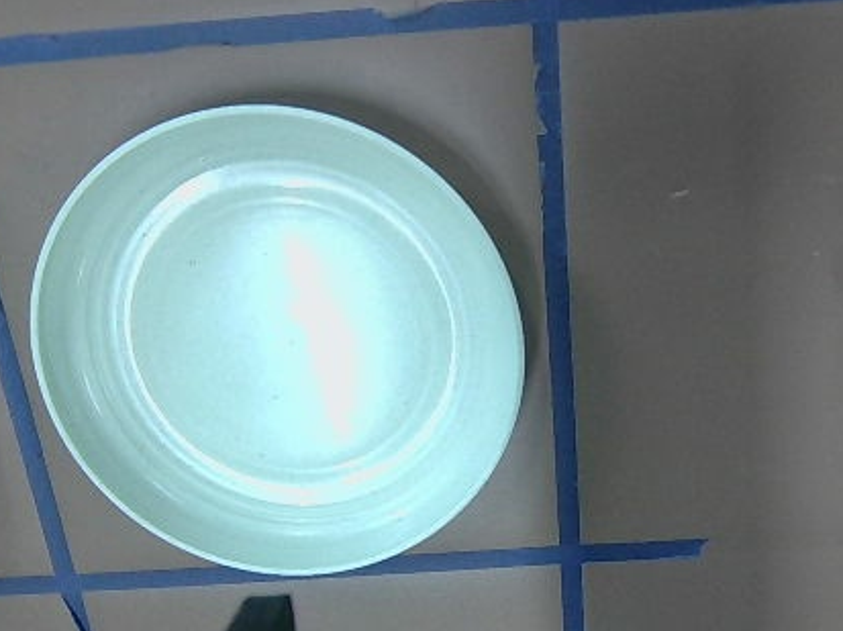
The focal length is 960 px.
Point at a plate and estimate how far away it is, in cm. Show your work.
Position in the image: (276, 329)
Endpoints: (100, 162), (454, 516)
Size in pixels = √((454 - 100)² + (516 - 162)²) = 501 px
Real size ≈ 19.6 cm
Depth = focal length · real size / size in pixels = 960 · 19.6 / 501 = 37.6 cm
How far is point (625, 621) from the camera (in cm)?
45.5
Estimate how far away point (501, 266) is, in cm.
37.5
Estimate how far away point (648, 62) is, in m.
0.365
